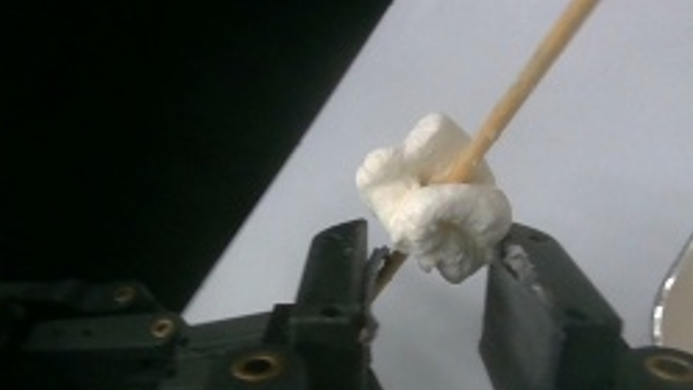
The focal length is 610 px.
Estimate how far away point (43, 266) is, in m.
0.928
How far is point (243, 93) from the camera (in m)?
0.948
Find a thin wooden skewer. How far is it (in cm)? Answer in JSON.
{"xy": [471, 162], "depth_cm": 9.8}
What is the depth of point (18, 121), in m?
0.865
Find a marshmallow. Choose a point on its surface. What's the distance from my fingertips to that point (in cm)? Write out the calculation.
Where the fingertips would meet: pixel (417, 277), depth ≈ 11.2 cm
Marshmallow: pixel (446, 221), depth ≈ 9.4 cm
Ahead = object depth − fingertip depth = 9.4 − 11.2 = -1.8 cm
Right of the fingertips ≈ 0.3 cm
Down from the fingertips ≈ -1.0 cm
Distance = √(ahead² + right² + down²) = √((-1.8)² + 0.3² + (-1.0)²) = 2.1 cm
